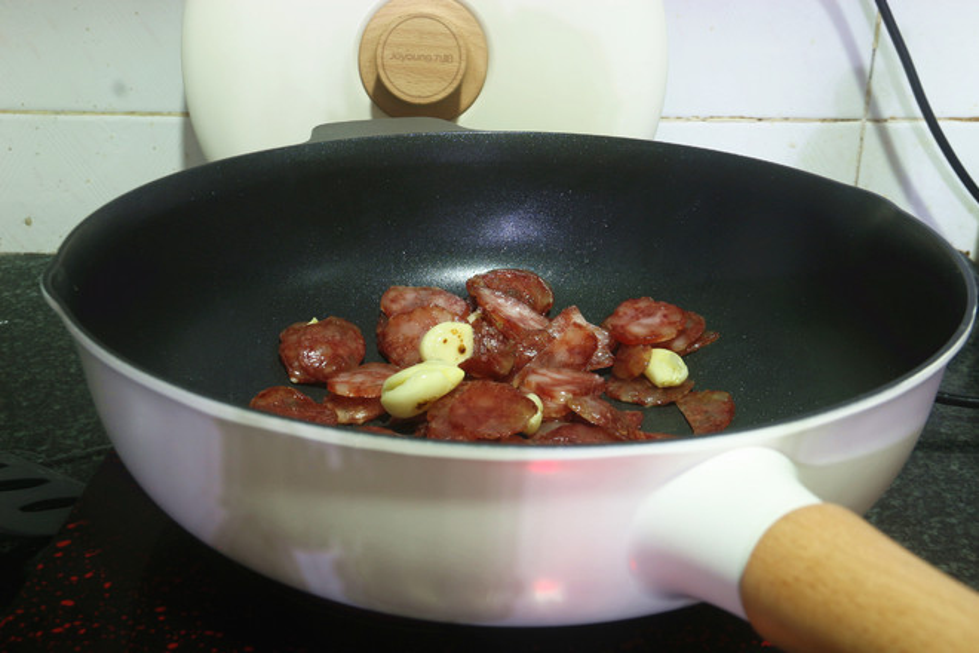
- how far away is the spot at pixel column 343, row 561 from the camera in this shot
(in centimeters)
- 40.8 cm
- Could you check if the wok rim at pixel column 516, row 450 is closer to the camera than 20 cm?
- no
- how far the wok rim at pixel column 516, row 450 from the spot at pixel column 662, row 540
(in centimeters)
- 5.3 cm
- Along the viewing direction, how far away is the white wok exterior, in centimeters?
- 38.9 cm
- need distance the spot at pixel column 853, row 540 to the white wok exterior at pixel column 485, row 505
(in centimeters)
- 10.4 cm
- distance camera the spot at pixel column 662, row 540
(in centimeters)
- 39.1 cm
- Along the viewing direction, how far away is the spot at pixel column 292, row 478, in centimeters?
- 39.7 cm
